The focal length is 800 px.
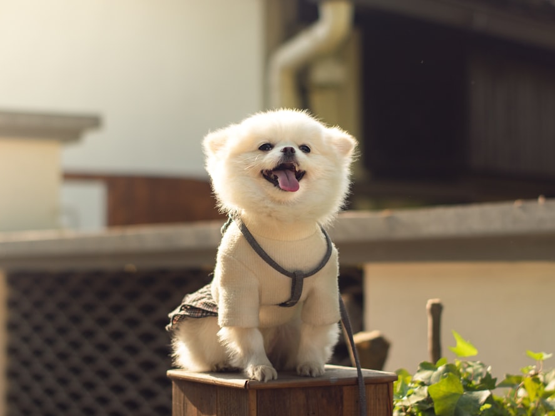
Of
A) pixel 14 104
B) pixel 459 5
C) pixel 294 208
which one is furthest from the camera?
pixel 14 104

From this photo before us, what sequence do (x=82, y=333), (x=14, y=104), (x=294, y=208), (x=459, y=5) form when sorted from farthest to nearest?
(x=14, y=104) > (x=459, y=5) > (x=82, y=333) > (x=294, y=208)

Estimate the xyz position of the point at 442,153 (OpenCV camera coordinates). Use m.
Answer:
(1.59, -0.52, 7.70)

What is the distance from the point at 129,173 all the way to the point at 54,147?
2615 mm

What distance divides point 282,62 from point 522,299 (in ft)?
16.4

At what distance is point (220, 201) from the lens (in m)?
2.22

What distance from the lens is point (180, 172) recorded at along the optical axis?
856cm

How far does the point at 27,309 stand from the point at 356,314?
253 centimetres

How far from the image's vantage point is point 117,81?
852 cm

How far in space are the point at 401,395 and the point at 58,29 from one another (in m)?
7.08

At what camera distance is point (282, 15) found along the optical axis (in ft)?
27.3

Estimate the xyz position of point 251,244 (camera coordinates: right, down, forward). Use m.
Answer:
(-0.07, 0.09, 2.04)

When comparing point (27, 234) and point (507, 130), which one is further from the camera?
point (507, 130)

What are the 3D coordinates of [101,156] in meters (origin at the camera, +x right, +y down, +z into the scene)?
(-1.84, -0.54, 8.41)

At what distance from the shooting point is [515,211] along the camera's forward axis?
9.19 feet

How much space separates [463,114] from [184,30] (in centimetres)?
315

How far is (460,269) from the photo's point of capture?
3258mm

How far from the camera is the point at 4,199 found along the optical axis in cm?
560

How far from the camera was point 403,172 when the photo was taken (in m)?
8.12

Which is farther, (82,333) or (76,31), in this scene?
(76,31)

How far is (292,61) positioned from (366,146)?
1.27 metres

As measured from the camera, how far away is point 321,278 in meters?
2.07

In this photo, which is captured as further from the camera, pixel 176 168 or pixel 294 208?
pixel 176 168
